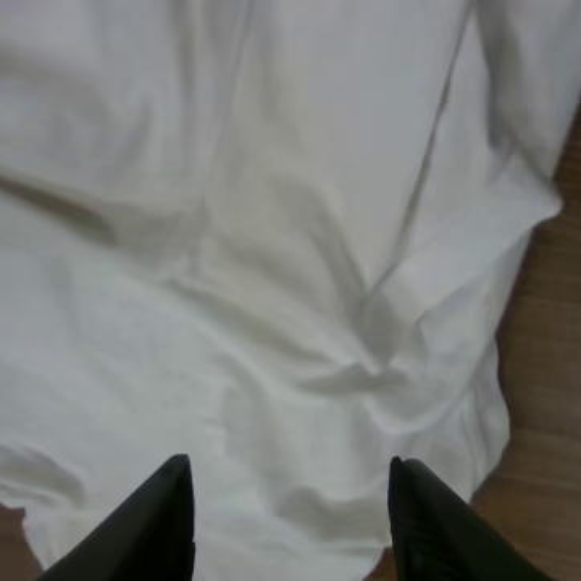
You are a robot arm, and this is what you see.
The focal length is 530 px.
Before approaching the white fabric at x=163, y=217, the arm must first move 59 mm left and 8 mm up.
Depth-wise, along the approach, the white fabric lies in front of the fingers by 139 mm.
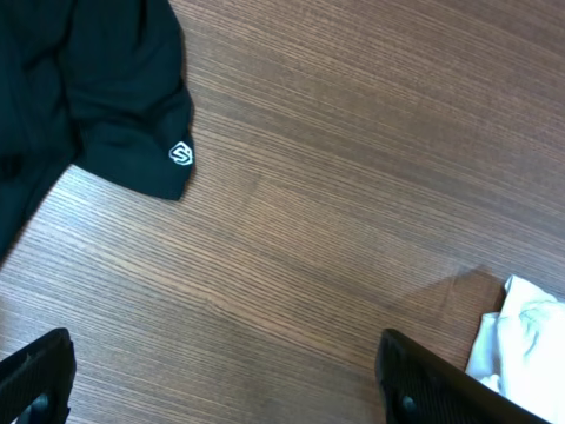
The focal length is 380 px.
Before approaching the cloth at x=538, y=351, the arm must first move 227 mm right and 140 mm down.
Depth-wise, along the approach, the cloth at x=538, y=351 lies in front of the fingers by 134 mm.
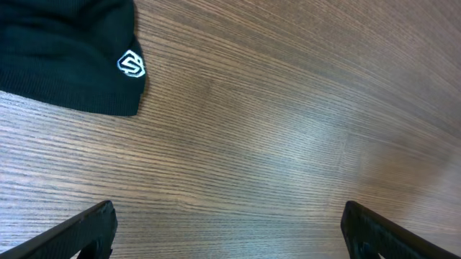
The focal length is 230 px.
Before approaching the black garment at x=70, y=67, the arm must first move 88 mm left and 47 mm up.
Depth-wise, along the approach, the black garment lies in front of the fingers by 59 mm.
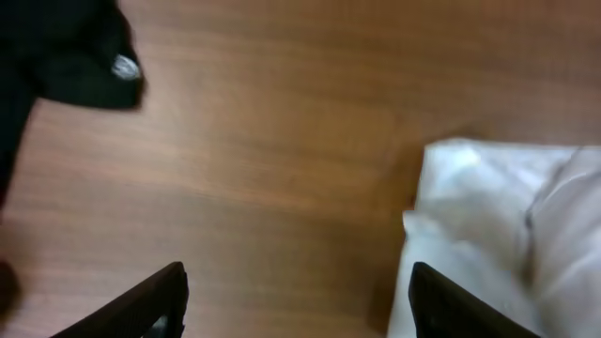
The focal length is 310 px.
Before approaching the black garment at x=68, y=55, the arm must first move 174 mm left and 50 mm up.
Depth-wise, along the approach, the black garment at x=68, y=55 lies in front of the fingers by 169 mm.
